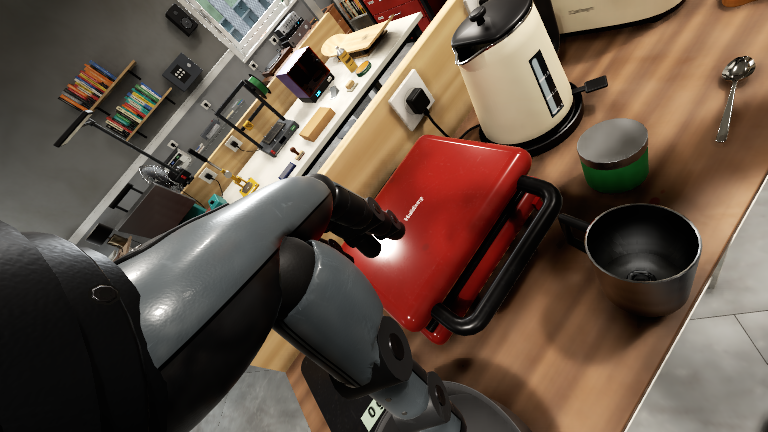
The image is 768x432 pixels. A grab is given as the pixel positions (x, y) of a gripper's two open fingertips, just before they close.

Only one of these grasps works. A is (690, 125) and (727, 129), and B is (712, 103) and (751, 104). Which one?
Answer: B

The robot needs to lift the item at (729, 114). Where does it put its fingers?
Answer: [[713, 107], [747, 104]]

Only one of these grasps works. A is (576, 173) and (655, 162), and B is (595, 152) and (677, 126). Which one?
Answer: A

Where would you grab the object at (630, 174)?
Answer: [[573, 162], [658, 146]]

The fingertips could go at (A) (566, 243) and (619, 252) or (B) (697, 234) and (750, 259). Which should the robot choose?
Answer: A

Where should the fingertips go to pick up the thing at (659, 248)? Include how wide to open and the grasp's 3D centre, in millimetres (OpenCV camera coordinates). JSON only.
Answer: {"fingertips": [[657, 271], [707, 298]], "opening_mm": 38, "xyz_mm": [269, 62, 269]}

